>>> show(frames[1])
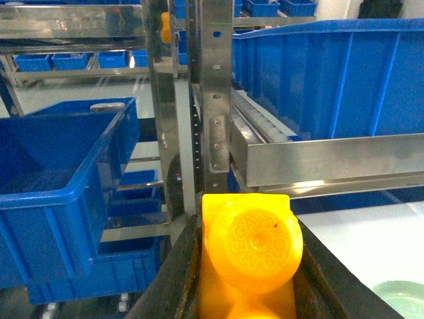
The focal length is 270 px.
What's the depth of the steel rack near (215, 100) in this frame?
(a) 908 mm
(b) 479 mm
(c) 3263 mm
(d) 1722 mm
b
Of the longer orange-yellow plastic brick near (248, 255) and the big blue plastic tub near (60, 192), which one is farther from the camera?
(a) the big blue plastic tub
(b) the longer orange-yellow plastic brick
a
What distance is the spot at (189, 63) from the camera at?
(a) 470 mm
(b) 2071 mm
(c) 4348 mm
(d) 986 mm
d
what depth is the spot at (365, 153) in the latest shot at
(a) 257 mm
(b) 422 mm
b
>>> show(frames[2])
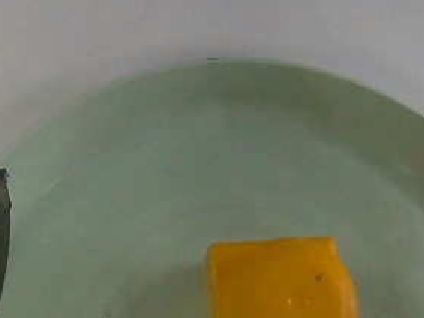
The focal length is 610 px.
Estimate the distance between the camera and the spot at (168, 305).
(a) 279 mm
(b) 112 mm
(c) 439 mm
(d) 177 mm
d
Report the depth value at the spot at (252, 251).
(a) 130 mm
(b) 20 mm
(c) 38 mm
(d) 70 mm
a
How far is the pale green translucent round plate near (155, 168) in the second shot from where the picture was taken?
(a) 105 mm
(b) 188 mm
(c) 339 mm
b
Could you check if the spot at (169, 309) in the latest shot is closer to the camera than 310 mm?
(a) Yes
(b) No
a
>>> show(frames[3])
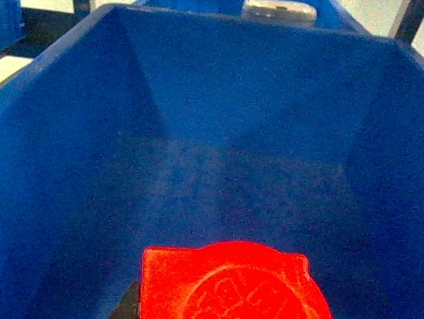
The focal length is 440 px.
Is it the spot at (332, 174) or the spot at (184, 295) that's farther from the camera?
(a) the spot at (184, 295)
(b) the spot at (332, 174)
b
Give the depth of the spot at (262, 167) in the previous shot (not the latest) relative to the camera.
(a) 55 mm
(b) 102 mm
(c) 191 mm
c
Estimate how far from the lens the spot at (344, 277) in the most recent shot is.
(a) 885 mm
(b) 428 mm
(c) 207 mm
b
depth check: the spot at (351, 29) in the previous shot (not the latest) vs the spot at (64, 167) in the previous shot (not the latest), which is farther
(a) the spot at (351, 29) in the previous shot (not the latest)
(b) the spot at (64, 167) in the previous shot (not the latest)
a
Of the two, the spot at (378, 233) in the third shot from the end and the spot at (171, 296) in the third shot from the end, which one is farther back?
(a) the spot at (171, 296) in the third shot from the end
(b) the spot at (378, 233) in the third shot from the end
b
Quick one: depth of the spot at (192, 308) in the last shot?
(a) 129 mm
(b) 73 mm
b
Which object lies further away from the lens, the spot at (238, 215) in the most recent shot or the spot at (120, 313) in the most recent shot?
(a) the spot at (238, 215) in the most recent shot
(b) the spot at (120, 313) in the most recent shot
a
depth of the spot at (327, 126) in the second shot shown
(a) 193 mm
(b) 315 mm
a
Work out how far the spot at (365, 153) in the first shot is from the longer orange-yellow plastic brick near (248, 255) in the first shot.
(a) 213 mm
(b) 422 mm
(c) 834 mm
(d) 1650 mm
b
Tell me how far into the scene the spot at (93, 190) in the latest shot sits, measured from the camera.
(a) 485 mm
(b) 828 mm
a
